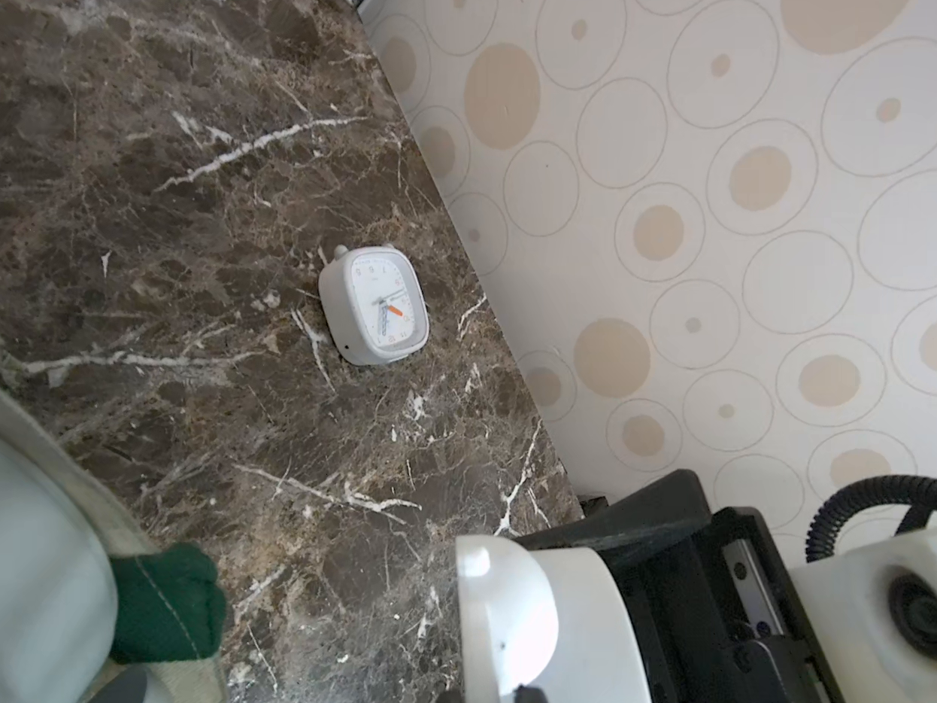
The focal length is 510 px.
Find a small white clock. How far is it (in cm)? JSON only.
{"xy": [371, 294], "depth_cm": 42.6}
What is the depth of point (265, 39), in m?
0.469
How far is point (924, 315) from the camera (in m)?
0.513
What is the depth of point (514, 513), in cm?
58.1
